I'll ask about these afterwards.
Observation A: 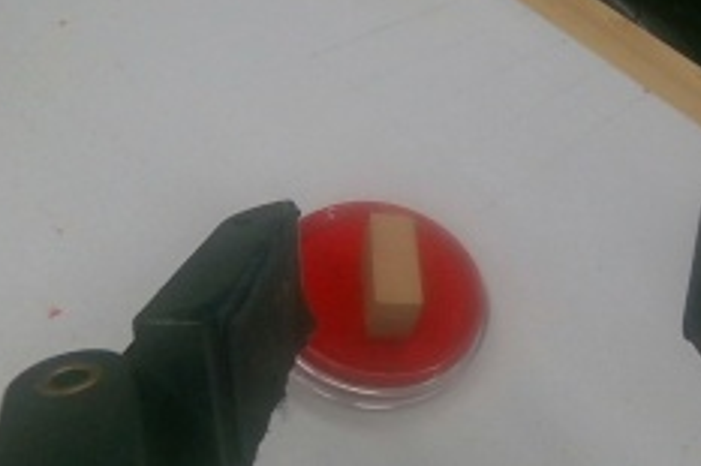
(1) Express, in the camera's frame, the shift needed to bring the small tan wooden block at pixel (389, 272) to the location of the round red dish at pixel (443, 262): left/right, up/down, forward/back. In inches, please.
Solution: right: 0.7; up: 0.0; forward: 1.4
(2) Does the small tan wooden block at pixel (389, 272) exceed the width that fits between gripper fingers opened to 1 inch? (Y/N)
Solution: N.
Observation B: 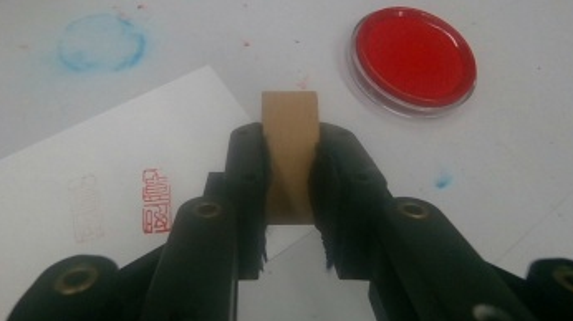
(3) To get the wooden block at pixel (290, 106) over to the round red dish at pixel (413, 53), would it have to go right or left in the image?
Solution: right
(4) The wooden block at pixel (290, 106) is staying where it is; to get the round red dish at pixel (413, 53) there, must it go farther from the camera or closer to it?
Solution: closer
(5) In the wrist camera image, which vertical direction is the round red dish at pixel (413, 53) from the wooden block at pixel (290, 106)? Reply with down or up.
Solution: up
